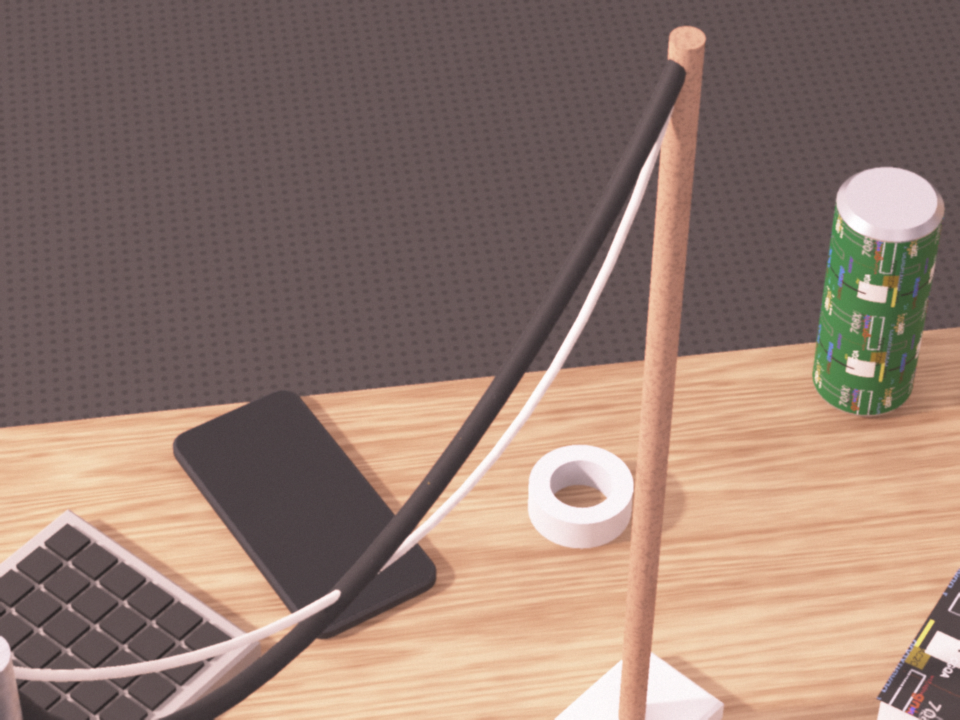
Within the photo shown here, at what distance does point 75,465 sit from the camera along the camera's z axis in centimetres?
142.2

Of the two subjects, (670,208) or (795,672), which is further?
(795,672)

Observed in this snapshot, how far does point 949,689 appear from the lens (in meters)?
1.294

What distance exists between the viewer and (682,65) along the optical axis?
100.3cm

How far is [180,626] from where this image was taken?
52.34 inches

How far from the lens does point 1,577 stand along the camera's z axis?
1.349m

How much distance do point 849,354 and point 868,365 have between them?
0.45 inches

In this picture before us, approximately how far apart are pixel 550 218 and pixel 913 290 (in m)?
1.158

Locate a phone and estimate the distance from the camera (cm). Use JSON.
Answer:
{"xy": [297, 506], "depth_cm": 139.4}

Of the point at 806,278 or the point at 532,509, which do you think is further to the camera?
the point at 806,278

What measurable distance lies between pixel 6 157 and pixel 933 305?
859 mm

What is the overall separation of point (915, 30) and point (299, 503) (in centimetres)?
147.3

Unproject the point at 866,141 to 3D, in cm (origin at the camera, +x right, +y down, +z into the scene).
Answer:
(36.2, -20.5, 260.5)

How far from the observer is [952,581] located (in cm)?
133.9

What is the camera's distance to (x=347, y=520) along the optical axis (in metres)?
1.388

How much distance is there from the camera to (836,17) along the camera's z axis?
2730mm

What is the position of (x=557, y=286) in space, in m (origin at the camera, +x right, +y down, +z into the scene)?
(0.029, -0.027, 1.025)
